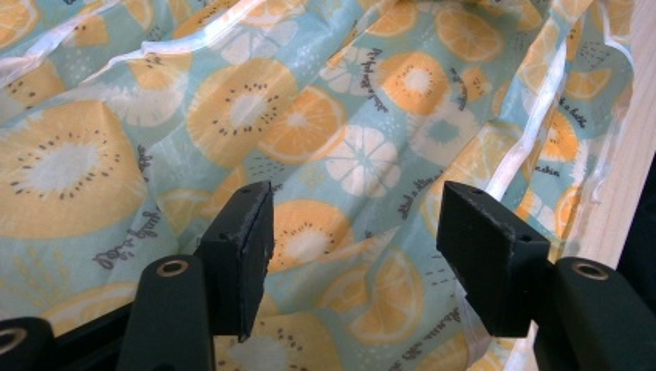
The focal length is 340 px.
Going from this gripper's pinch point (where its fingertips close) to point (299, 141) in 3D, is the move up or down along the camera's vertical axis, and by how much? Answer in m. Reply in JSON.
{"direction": "up", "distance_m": 0.031}

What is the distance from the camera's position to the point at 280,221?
162 millimetres

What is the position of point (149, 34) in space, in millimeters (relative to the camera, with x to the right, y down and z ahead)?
(-82, -70, 153)

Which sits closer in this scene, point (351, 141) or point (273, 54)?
point (273, 54)

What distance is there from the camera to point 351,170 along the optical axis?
0.178 meters

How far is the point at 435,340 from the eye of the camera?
0.115 meters

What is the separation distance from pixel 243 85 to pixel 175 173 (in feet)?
0.154

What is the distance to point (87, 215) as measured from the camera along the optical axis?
103 mm

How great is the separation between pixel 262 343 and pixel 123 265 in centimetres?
5.6

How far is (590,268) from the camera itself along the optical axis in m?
0.066

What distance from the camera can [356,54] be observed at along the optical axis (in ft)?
0.693

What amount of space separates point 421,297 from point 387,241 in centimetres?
2.7

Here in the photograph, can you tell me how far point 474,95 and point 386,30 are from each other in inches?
2.83

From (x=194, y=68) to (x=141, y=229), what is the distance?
0.235ft

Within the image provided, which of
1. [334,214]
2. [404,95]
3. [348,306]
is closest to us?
[348,306]

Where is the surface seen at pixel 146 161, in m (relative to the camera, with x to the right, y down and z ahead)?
(-0.070, -0.009, 0.129)

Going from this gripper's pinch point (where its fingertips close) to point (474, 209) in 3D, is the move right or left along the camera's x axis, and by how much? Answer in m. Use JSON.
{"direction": "right", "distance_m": 0.027}

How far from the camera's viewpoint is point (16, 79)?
117mm

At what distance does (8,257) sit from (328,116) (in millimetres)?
144

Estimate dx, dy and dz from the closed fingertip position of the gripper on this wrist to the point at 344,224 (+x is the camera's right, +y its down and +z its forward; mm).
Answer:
(-2, 12, 53)

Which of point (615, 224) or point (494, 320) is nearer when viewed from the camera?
point (494, 320)

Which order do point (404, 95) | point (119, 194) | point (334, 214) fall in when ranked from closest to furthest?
point (119, 194), point (334, 214), point (404, 95)

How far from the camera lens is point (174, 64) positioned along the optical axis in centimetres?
14.0

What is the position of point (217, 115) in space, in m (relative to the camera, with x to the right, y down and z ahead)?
(-0.046, -0.030, 0.141)

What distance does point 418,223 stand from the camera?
0.436 ft

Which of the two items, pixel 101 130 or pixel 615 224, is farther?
pixel 615 224

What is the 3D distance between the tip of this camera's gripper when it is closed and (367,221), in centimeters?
5.8
